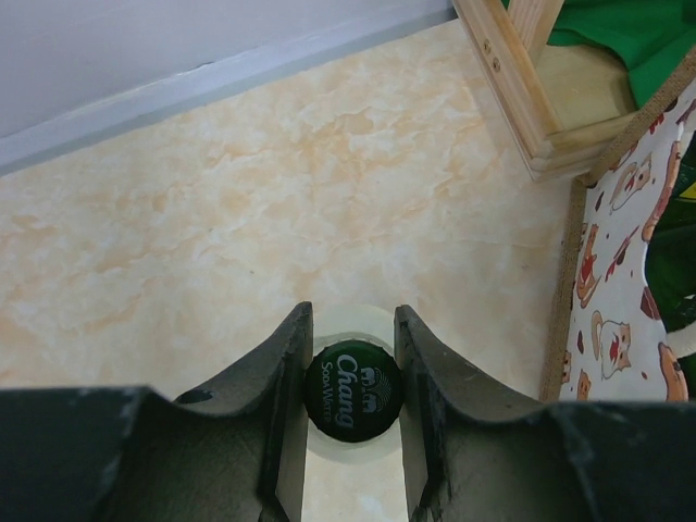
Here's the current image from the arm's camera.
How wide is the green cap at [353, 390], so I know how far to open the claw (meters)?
It measures about 0.026 m.

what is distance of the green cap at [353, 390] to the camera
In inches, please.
I'd estimate 4.4 in.

